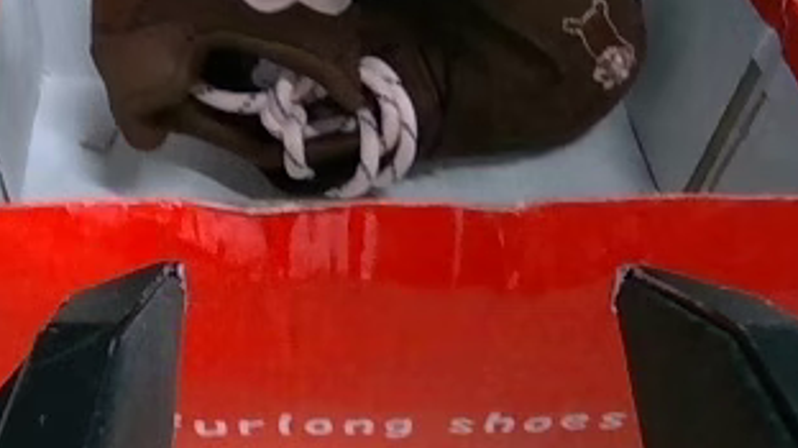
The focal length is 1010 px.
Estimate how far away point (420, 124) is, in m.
0.26
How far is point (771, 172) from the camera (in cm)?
23.3
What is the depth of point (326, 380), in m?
0.20
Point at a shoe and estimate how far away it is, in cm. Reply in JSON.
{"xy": [236, 42], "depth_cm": 24.8}
